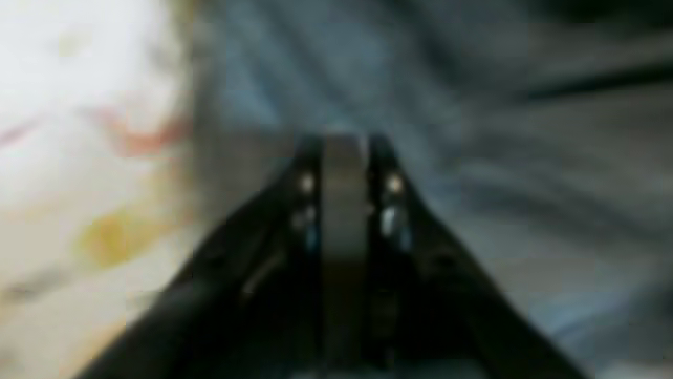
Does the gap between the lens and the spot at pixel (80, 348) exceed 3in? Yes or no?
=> Yes.
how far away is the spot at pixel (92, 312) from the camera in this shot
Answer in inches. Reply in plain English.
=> In camera coordinates, the spot at pixel (92, 312) has a depth of 4.7in.
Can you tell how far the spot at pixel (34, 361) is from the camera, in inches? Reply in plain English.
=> From the lens, the spot at pixel (34, 361) is about 4.5in away.
